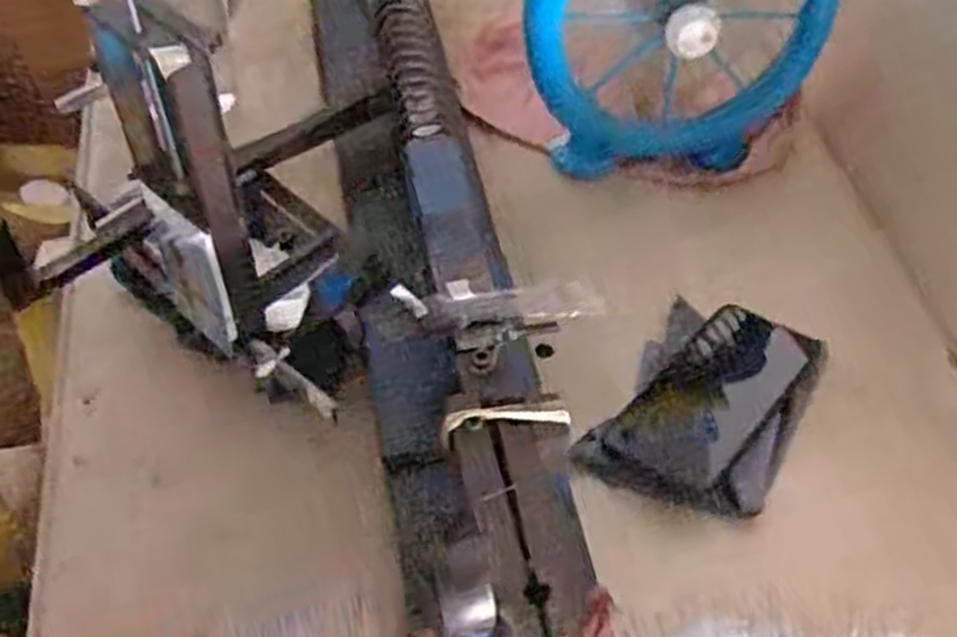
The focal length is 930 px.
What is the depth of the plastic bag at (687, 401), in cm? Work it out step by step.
Opposite edges: (743, 306), (658, 503)
Physical size ~ 14.0 cm
Size in pixels = sqrt((743 - 658)**2 + (503 - 306)**2) = 215 px
Distance from the camera = focal length * physical size / size in pixels = 930 * 14.0 / 215 = 60.6 cm
